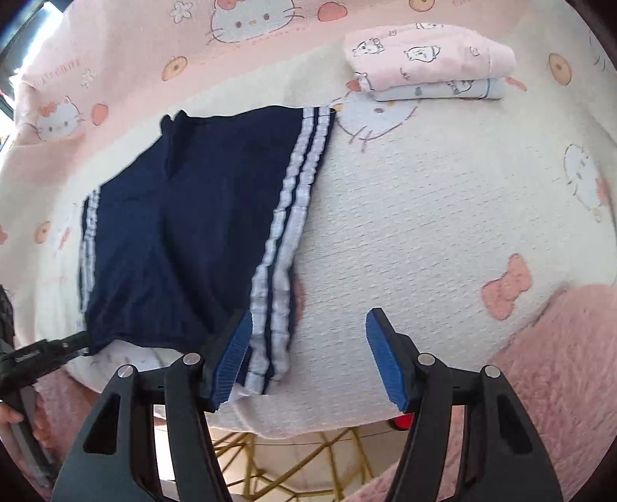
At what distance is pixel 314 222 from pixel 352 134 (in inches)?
4.02

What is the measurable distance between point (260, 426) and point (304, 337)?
3.54 inches

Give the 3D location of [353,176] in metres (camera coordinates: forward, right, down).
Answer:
(0.202, 0.040, -0.066)

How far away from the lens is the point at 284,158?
0.702 ft

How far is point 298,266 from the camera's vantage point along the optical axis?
7.36 inches

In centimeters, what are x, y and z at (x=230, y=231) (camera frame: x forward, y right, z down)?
(19.8, -6.7, -1.7)

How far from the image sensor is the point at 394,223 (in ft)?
0.60

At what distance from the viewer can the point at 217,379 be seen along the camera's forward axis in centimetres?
6.3

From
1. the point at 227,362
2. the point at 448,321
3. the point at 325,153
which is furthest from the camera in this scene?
the point at 325,153

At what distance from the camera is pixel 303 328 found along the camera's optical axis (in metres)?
0.17

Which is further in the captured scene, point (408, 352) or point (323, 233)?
point (323, 233)

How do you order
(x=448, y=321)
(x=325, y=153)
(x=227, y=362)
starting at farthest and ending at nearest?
(x=325, y=153)
(x=448, y=321)
(x=227, y=362)

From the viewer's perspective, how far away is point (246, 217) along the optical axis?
20.0cm

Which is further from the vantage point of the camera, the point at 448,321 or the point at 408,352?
the point at 448,321

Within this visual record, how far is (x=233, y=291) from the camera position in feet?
0.60

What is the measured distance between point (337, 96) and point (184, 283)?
10.19 inches

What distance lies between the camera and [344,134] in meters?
0.22

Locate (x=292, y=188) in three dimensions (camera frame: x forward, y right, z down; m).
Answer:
(0.202, -0.014, -0.054)

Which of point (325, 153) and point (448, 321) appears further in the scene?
point (325, 153)

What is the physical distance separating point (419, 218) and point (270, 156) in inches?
5.78

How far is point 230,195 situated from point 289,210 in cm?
6.0

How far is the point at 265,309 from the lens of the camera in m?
0.17

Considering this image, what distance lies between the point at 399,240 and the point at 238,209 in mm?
137
